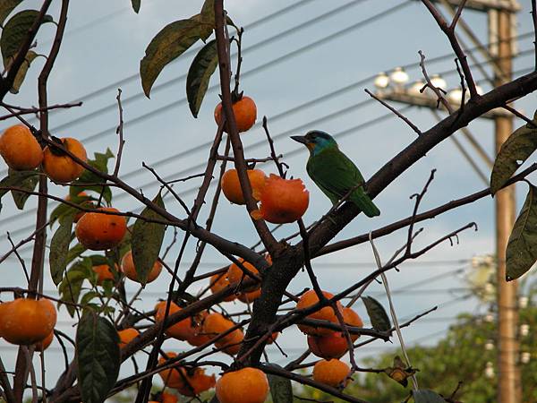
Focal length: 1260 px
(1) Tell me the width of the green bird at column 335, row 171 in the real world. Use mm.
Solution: I'd estimate 61 millimetres.
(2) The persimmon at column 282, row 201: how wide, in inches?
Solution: It measures about 2.7 inches.
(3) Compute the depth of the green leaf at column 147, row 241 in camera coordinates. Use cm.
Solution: It's roughly 163.9 centimetres from the lens.
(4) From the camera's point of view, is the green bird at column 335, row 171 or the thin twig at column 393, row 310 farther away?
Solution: The green bird is deeper.
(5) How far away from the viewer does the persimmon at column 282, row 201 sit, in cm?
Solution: It's about 143.9 centimetres away.
